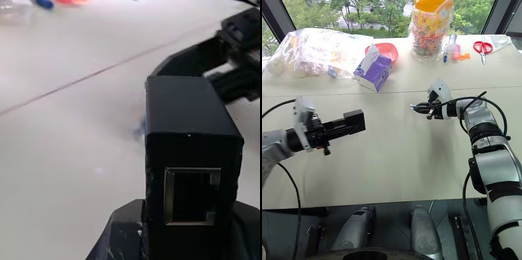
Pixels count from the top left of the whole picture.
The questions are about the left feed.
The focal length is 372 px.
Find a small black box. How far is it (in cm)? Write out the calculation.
Position in the image: (191, 198)
Edges: (146, 204), (232, 204)
Span in pixels = 232 − 146 = 86 px
Real span ≈ 1.9 cm
Distance from the camera = focal length × real span ÷ span in pixels = 372 × 1.9 ÷ 86 = 8.2 cm
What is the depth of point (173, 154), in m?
0.077
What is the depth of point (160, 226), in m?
0.082
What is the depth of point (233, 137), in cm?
7.6
